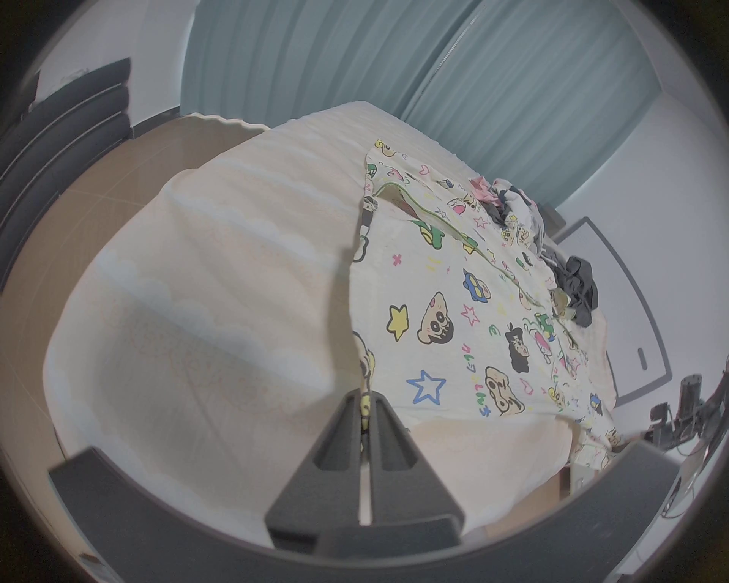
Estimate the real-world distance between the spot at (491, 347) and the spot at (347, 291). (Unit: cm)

13.9

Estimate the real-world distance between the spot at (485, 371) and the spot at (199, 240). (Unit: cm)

23.0

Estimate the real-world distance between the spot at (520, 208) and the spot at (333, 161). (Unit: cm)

56.3

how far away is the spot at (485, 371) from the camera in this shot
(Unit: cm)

13.6

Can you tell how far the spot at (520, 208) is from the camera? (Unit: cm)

46.6

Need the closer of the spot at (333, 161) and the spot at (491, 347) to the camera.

spot at (491, 347)

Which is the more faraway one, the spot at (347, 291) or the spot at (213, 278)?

spot at (347, 291)

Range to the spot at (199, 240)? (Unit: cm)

10.2

